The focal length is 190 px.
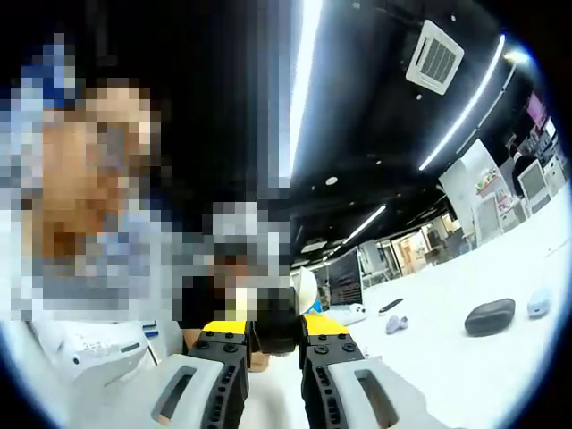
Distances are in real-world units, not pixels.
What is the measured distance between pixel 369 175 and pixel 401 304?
324.4 centimetres

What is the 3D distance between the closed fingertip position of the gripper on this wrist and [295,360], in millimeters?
344

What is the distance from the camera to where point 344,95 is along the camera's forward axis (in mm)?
1669

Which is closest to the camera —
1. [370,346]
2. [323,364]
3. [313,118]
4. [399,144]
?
[323,364]

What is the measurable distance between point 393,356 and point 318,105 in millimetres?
2273

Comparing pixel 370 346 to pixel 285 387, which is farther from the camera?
pixel 370 346

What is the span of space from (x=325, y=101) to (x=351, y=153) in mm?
1103

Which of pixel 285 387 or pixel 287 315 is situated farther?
pixel 285 387

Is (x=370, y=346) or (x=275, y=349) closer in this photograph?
(x=275, y=349)

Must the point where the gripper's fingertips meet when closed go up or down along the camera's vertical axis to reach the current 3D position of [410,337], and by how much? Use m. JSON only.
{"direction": "down", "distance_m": 0.152}

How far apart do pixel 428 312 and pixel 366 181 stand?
354.3cm

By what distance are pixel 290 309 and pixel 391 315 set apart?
0.518 m

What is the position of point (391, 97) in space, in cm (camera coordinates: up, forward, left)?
(162.4, 165.6, -142.2)

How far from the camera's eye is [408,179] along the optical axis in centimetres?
347.0

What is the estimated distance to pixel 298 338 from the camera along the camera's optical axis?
9.8 cm

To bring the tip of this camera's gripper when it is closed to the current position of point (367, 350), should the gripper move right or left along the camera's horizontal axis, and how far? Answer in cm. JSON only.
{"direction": "right", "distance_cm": 16.0}

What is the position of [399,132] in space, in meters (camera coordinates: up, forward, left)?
(1.465, 2.248, -1.888)

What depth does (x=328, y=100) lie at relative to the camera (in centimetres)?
174.0

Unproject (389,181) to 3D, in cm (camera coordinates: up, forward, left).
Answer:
(94.6, 346.1, -236.5)

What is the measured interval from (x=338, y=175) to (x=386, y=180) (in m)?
1.267

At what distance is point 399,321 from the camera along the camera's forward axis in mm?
312

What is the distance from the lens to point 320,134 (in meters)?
2.239

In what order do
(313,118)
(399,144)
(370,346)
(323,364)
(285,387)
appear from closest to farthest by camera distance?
(323,364) → (285,387) → (370,346) → (313,118) → (399,144)

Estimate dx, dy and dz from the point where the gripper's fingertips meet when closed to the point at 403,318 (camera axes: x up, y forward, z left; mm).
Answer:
(-153, 191, -270)

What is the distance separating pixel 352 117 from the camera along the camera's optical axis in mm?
1991

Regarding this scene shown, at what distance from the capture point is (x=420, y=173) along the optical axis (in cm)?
333.2

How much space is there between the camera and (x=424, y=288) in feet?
1.782
